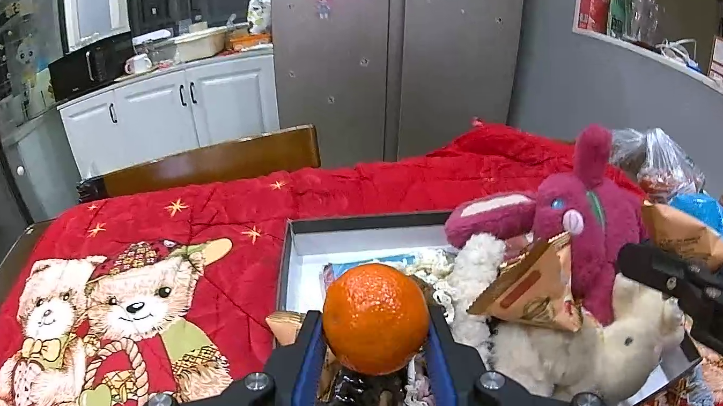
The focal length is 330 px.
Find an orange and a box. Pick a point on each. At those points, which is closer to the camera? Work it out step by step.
Orange: pixel (376, 310), depth ≈ 10.0 cm
Box: pixel (328, 240), depth ≈ 28.1 cm
Compare the depths: 10.0 < 28.1
Closer to the camera: orange
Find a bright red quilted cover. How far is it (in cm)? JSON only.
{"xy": [155, 255], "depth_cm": 28.6}
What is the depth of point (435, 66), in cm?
105.5
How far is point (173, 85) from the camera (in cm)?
124.7
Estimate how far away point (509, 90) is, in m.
1.145
